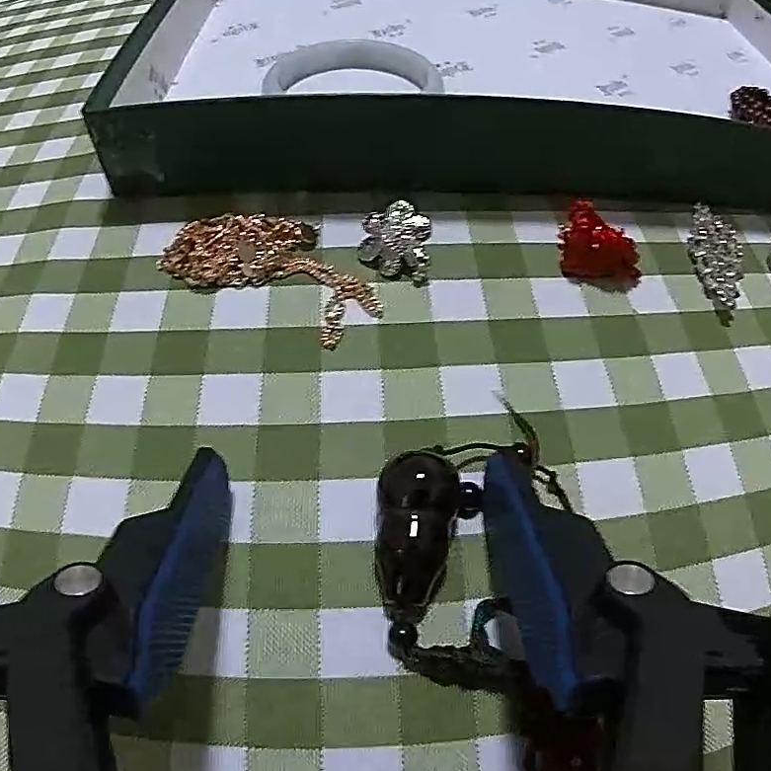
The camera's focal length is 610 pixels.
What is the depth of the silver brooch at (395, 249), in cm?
17.8
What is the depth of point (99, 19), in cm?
30.7
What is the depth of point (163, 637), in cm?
7.3
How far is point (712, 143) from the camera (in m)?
0.167
